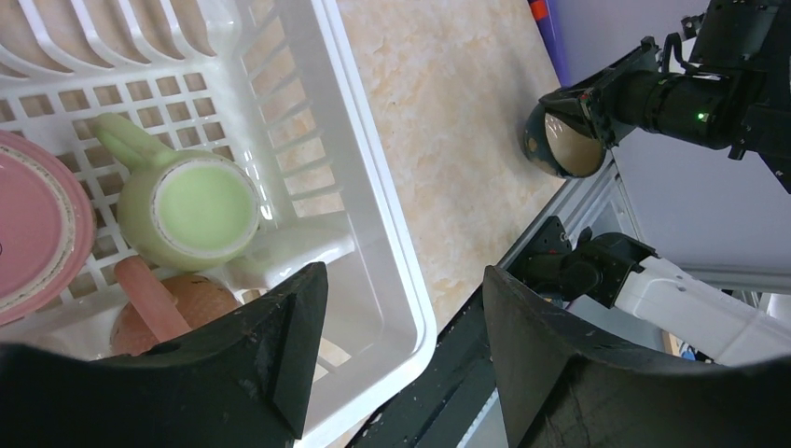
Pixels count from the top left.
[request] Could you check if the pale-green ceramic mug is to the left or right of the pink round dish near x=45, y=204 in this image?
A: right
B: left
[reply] A: right
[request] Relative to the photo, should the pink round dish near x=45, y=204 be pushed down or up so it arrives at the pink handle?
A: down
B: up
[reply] A: down
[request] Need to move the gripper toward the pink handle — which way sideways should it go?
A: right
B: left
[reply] B: left
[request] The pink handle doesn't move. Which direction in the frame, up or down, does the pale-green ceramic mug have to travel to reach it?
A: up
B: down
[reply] B: down
